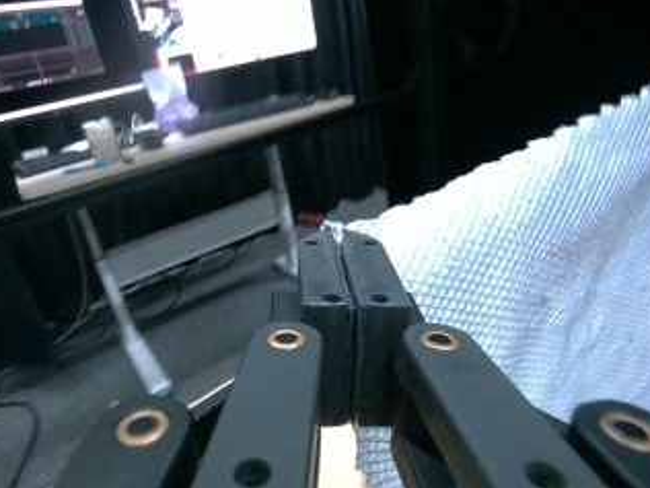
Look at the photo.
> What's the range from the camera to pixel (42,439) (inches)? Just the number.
50.1
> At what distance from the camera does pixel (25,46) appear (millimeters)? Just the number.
1207
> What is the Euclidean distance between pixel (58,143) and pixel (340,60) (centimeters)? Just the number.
149.0
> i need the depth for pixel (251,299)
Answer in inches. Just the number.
72.5
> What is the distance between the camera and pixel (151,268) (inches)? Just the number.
63.6
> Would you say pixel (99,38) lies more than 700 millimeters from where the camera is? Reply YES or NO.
YES
